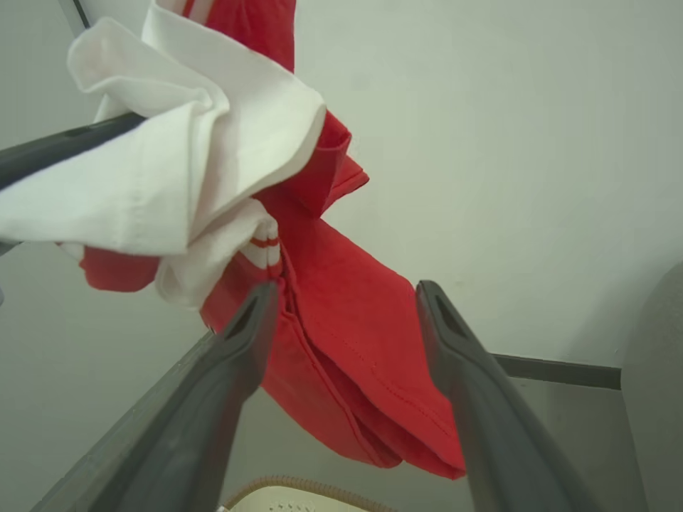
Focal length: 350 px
the point at x=99, y=313 distance to camera ... 27 in
the point at x=435, y=486 distance from viewpoint ... 20 in
camera range to the point at x=568, y=439 ... 20 in
front-most of the point at x=664, y=175, the point at x=585, y=311 ... The point at x=664, y=175
